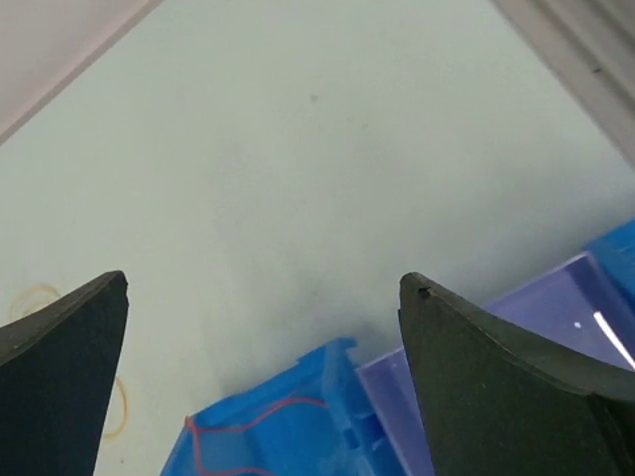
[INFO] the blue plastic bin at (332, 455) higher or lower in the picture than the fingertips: lower
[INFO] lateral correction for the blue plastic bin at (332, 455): right
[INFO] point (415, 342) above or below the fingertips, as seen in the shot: below
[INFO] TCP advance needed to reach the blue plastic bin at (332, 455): 39 millimeters
